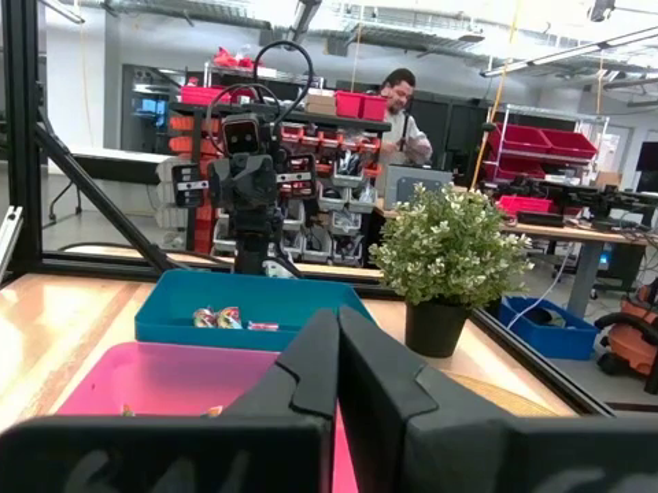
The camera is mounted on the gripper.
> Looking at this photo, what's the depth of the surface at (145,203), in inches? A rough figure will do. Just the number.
142
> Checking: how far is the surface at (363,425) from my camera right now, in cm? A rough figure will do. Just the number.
8
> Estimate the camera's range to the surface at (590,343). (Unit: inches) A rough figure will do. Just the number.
103
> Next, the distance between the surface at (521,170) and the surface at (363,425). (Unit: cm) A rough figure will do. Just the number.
402
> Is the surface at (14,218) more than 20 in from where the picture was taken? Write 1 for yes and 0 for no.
1
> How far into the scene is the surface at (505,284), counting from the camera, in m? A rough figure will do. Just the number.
0.52
